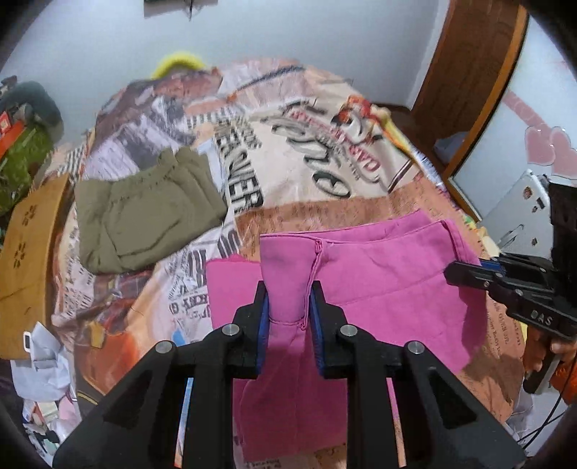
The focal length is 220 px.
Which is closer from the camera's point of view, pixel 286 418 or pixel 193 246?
pixel 286 418

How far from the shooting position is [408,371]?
0.06 m

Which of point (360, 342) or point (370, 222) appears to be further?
point (370, 222)

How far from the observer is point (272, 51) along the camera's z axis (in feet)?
3.56

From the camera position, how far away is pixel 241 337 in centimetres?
7.7

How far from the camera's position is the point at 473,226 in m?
0.35

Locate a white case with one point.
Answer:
(519, 213)

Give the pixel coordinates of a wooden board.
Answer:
(25, 253)

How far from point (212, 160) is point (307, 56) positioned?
1.41m

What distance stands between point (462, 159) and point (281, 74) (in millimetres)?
1228

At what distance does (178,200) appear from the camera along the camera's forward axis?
1.001 ft

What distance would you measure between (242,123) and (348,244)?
0.37 metres

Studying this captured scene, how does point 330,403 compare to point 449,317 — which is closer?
point 330,403

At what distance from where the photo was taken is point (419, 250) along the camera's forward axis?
15.7 centimetres

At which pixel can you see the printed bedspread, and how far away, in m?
(325, 173), 0.330 m

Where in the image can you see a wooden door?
[469,72]

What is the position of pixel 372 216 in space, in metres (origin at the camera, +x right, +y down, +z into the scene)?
(0.137, -0.028, 0.350)

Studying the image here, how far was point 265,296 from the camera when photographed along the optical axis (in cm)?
11.0

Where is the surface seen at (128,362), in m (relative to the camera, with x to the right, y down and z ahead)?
(-0.198, 0.160, 0.184)

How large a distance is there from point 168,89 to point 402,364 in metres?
0.71

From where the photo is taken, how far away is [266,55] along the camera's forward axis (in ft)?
3.60
